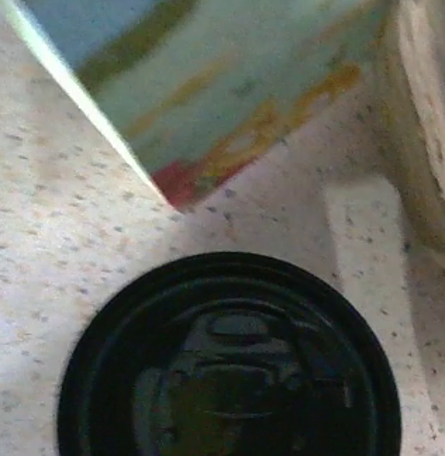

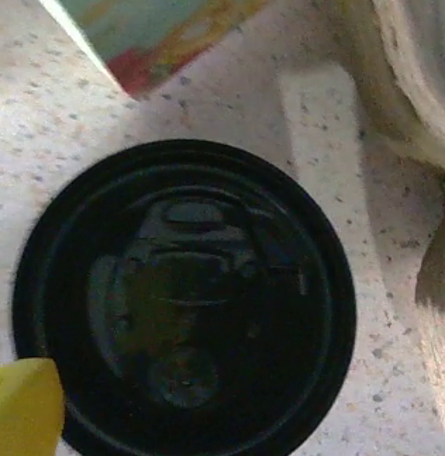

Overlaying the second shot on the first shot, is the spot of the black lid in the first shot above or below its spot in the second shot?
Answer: below
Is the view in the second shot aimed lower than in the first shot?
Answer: yes
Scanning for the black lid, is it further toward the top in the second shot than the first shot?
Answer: yes
